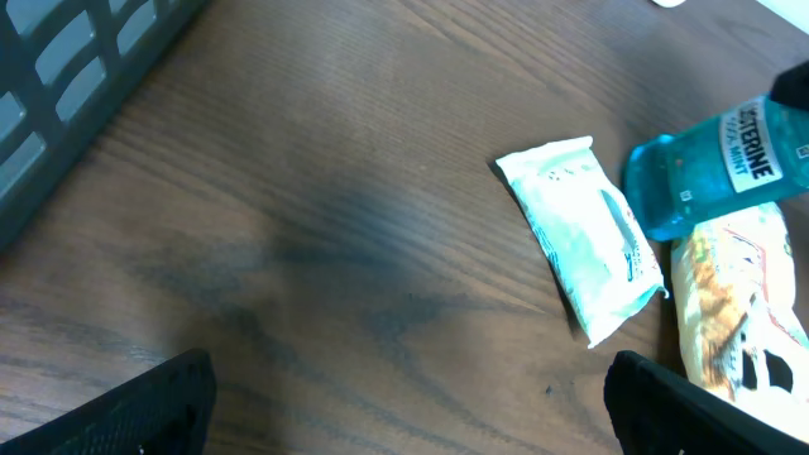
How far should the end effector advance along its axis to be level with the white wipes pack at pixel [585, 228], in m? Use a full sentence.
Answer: To be level with the white wipes pack at pixel [585, 228], the gripper must still advance 0.142 m.
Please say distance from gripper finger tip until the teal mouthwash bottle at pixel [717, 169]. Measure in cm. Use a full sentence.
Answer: Distance from the claw tips to the teal mouthwash bottle at pixel [717, 169] is estimated at 24.5 cm.
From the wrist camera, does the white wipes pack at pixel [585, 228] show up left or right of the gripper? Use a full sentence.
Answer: Relative to the gripper, the white wipes pack at pixel [585, 228] is on the right.
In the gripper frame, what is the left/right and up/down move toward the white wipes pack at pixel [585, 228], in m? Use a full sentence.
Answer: To line the gripper up with the white wipes pack at pixel [585, 228] in its own frame, it should move 0.104 m right and 0.031 m down.
